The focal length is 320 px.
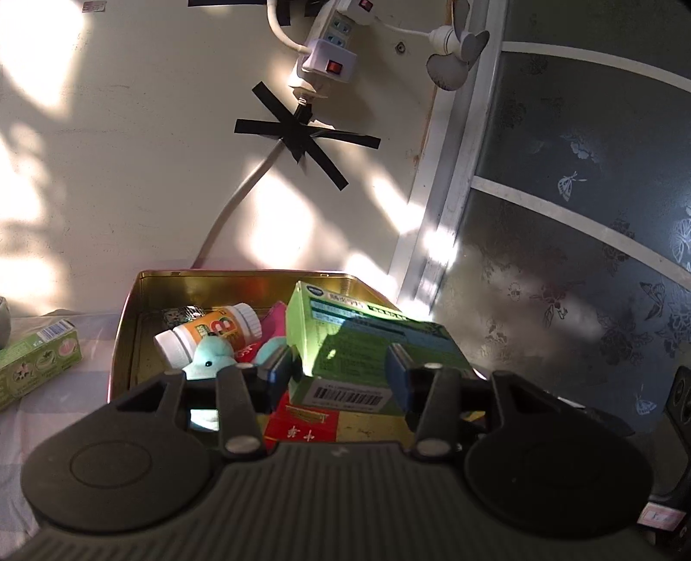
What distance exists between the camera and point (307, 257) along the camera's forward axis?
1.674 feet

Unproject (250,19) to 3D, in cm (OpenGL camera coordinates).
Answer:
(-10.9, 32.3, -29.6)

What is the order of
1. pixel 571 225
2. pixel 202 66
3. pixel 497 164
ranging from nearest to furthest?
pixel 202 66 → pixel 571 225 → pixel 497 164

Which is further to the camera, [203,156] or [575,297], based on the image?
[575,297]

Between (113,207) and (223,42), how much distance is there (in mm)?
239

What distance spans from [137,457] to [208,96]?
39.0cm

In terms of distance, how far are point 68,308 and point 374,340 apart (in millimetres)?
408

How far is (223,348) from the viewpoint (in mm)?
247

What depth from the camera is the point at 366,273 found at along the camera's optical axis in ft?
1.976

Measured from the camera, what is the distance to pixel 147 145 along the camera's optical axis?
307 millimetres

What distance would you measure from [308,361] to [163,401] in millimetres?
69

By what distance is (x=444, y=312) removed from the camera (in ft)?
1.945

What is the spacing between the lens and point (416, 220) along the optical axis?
0.570 m

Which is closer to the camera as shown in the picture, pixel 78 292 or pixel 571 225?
pixel 78 292

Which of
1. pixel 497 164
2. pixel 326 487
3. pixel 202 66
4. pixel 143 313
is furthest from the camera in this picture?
pixel 497 164

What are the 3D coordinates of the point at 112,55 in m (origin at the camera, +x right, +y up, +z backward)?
(-0.253, 0.250, -0.228)

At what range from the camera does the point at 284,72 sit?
14.05 inches

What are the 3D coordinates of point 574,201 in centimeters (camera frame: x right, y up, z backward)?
(35.2, 11.3, -37.4)

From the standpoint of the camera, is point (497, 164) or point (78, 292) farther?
point (497, 164)

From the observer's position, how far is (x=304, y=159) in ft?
1.417

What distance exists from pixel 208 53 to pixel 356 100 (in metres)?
0.231

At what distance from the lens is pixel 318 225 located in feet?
1.630

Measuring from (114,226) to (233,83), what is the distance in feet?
0.749
